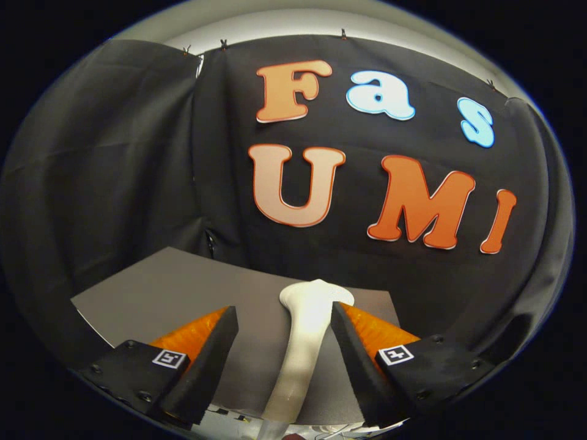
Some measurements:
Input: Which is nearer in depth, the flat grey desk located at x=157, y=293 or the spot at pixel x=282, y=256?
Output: The flat grey desk located at x=157, y=293.
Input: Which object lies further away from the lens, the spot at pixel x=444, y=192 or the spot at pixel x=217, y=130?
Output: The spot at pixel x=217, y=130.
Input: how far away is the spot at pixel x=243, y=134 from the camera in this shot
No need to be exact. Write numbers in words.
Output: Sixty-six centimetres.
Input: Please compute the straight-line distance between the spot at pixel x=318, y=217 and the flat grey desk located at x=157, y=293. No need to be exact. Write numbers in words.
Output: Fifty-five centimetres.
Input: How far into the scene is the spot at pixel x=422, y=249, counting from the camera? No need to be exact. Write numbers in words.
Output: Sixty centimetres.
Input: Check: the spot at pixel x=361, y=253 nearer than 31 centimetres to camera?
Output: No.
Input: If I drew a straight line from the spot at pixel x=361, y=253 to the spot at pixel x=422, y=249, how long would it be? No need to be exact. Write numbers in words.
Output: Twenty-four centimetres.
